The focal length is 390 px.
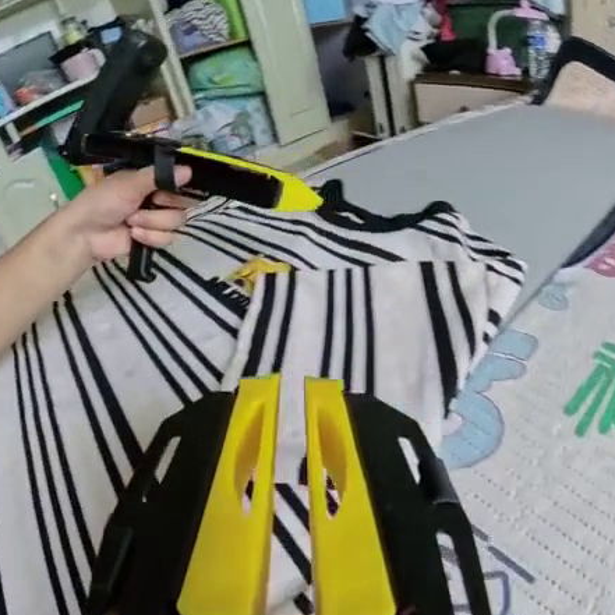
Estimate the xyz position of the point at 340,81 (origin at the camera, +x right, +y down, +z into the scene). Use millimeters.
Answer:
(243, -1638, 2635)

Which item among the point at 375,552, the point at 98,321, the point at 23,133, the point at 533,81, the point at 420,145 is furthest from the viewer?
the point at 23,133

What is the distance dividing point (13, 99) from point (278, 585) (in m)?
2.555

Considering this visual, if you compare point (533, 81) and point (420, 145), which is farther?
point (533, 81)

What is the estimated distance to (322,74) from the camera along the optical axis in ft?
8.461

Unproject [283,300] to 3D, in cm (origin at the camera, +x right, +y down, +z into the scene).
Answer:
(-2.3, -0.7, 38.3)

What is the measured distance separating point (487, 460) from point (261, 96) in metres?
2.542

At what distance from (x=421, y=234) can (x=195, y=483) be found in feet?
1.283

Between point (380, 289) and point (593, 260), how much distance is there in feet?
0.850

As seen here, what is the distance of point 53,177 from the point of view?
1818mm

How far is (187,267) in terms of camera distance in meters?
0.496

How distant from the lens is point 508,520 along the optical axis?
190 millimetres

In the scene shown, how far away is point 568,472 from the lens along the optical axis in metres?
0.204

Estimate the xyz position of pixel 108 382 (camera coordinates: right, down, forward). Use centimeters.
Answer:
(-19.4, 6.7, 34.4)

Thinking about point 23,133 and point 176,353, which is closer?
point 176,353

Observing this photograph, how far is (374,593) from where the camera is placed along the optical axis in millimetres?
53

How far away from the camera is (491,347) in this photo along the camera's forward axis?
302 mm

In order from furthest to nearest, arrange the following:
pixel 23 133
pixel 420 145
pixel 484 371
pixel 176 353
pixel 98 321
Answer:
pixel 23 133 → pixel 420 145 → pixel 98 321 → pixel 176 353 → pixel 484 371

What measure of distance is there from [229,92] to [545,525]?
250.6cm

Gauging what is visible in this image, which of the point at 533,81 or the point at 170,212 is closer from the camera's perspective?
the point at 170,212

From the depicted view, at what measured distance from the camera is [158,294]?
0.457m

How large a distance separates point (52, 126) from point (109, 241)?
7.288 ft

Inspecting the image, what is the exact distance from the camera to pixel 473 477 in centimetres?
21.8
